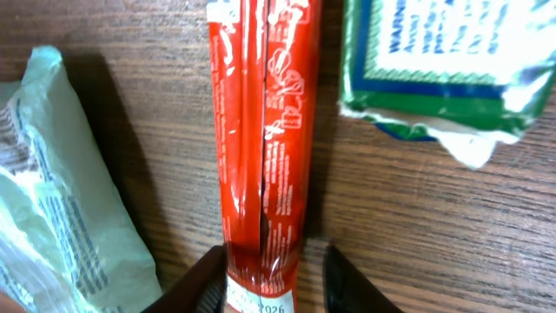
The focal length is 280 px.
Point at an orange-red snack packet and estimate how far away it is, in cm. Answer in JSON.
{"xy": [265, 31], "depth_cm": 6.1}
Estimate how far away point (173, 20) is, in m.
0.08
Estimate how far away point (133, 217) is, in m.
0.12
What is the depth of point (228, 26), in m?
0.06
